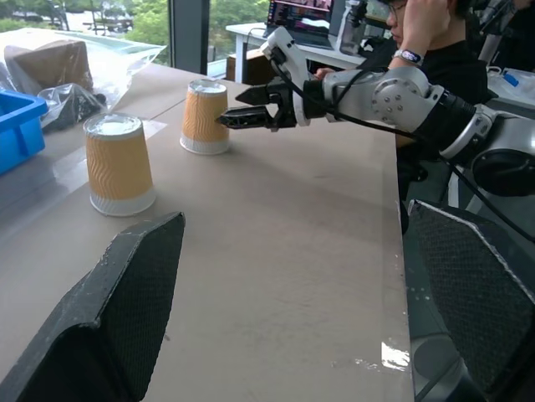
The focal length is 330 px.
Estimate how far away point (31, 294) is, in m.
0.247
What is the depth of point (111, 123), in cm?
31.4
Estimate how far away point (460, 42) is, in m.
0.751
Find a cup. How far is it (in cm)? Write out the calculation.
Pixel: (121, 186)
Edge pixels: (115, 113), (124, 215)
Size in the image = sqrt((124 - 115)**2 + (215 - 113)**2) = 102 px
True size ~ 10.2 cm
Depth = focal length * true size / size in the image = 330 * 10.2 / 102 = 33.0 cm
